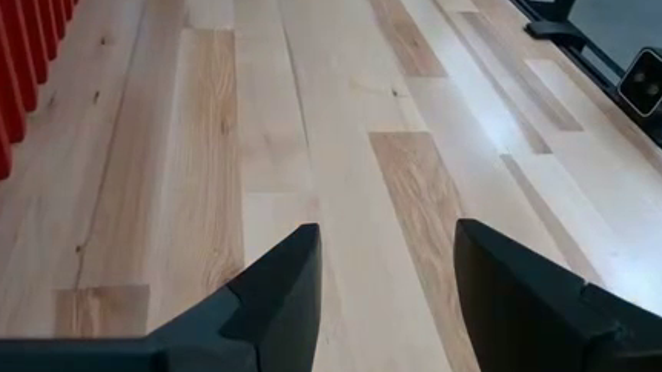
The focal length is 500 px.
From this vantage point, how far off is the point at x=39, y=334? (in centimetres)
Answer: 21.8
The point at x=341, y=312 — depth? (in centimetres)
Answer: 24.4
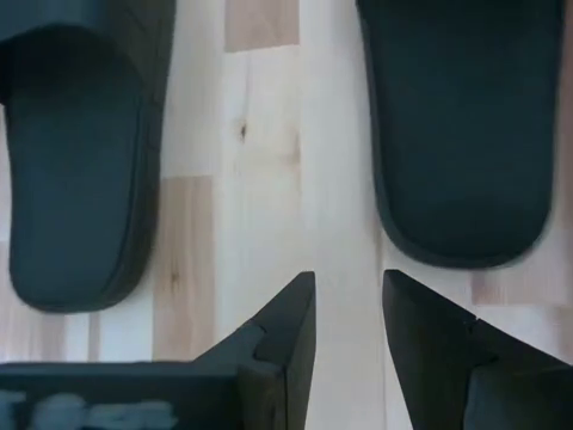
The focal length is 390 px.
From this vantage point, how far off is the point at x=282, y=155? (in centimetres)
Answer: 22.3
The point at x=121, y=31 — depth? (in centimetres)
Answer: 19.7
